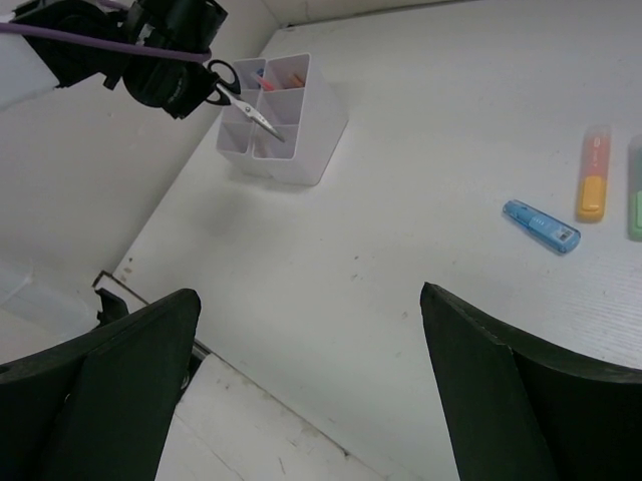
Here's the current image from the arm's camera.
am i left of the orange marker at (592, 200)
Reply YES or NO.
YES
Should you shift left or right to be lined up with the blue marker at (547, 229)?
right
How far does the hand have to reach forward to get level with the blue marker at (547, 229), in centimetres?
19.1
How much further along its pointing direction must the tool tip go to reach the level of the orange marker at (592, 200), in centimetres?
20.6
